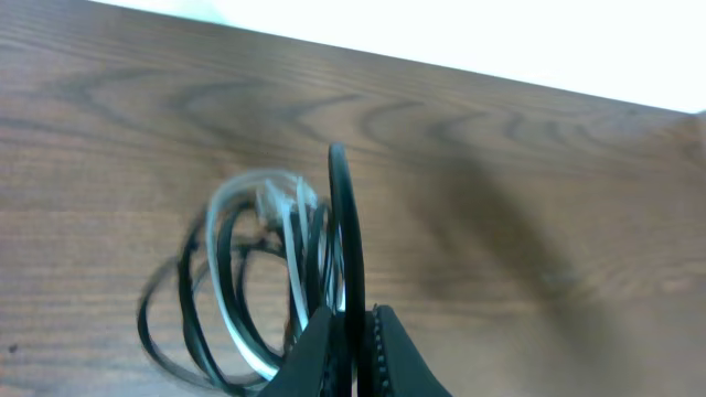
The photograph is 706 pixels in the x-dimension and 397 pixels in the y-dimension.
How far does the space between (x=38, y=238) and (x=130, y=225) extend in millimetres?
66

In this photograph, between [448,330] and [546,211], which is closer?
[448,330]

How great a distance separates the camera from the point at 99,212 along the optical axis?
0.310 metres

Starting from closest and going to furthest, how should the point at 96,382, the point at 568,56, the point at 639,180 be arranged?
the point at 96,382, the point at 568,56, the point at 639,180

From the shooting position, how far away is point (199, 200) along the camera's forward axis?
0.345 meters

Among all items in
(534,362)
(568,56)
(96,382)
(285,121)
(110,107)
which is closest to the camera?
(96,382)

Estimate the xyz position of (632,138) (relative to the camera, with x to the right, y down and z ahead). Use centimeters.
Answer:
(51.7, -11.3, 66.2)

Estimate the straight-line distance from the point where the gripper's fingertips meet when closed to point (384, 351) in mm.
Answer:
27

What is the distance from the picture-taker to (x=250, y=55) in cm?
39.9

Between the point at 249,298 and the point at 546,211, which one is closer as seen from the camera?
the point at 249,298

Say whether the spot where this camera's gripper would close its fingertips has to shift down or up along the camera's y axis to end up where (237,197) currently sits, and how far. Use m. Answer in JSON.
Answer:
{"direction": "up", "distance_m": 0.035}

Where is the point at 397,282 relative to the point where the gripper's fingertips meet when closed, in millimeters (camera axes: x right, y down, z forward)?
(49, 61, 312)

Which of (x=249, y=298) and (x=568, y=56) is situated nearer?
(x=249, y=298)

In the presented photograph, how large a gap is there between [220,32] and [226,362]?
1.112 feet

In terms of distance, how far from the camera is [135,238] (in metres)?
0.316

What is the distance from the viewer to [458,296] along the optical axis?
17.13 inches

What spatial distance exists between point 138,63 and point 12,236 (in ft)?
0.613

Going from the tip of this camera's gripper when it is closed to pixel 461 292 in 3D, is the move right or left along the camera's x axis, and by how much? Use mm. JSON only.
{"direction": "right", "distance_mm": 131}

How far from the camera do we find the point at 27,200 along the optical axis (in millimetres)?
293

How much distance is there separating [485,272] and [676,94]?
0.569 m

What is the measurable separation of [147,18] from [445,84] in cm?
36.9

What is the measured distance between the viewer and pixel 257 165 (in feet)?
1.227

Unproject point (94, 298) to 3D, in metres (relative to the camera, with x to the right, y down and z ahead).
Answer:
(-0.217, 0.083, 0.295)

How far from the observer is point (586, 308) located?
0.516 metres

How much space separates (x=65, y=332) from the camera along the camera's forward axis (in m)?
0.283

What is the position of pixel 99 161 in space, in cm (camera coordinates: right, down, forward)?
(-23.0, -3.4, 31.9)
